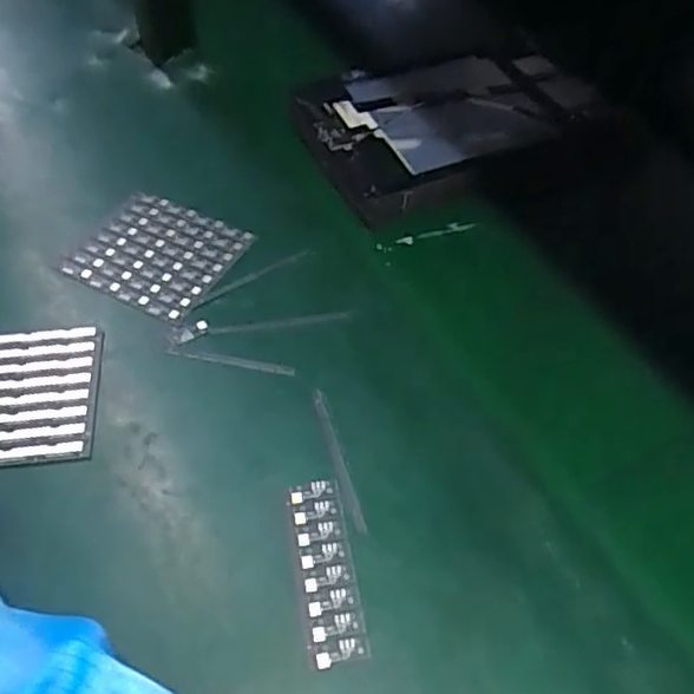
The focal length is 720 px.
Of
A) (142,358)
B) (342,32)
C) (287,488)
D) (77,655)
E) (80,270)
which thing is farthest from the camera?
(342,32)

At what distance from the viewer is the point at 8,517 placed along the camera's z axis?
37.9 centimetres

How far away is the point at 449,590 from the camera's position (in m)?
0.363

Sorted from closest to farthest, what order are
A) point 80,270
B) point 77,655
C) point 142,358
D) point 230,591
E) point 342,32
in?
point 77,655
point 230,591
point 142,358
point 80,270
point 342,32

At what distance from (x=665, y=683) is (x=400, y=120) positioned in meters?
0.416

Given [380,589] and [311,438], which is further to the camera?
[311,438]

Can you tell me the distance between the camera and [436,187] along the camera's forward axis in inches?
20.61

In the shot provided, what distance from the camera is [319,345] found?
459 mm

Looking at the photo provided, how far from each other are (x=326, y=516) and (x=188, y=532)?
0.074 m

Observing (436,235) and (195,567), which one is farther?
(436,235)

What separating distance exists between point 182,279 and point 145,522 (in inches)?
6.79

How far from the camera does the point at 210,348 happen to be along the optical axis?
17.87 inches

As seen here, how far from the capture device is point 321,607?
0.351m

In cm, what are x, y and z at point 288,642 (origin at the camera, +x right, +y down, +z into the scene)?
(-2.8, 14.1, 34.1)

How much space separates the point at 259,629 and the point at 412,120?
39.5cm

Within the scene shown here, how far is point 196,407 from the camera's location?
43.0cm

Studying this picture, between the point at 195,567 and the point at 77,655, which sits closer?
the point at 77,655

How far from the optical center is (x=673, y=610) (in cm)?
36.0

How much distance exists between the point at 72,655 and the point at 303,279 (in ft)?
0.920

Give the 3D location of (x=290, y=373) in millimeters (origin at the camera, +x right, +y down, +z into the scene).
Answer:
(-35, 16, 442)

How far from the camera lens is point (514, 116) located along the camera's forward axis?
56.6cm

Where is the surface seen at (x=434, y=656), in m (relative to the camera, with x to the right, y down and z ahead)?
(0.042, 0.149, 0.344)

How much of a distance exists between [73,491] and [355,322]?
20.1 centimetres
